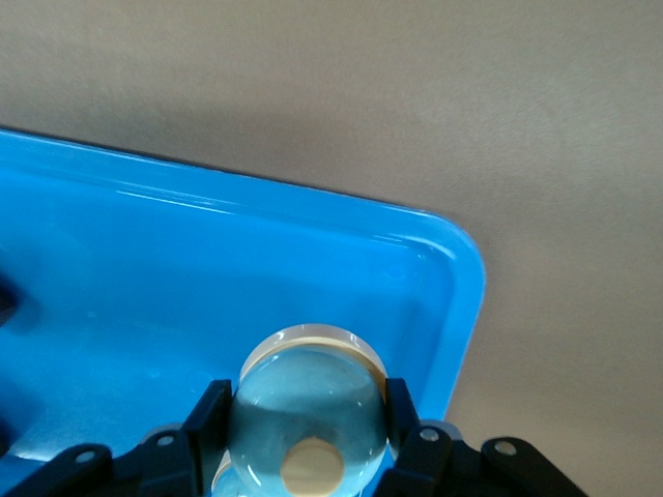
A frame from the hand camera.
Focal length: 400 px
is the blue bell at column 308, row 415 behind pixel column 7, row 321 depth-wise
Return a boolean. False
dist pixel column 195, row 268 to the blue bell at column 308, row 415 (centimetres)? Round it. ~13 cm
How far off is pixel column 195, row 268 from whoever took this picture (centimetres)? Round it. Around 22 cm.
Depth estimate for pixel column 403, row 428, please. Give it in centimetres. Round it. Its depth is about 12 cm.
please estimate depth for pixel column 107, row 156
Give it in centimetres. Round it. The camera is 18 cm from pixel column 107, row 156.
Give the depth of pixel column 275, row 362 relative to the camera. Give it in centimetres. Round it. 14 cm or so.
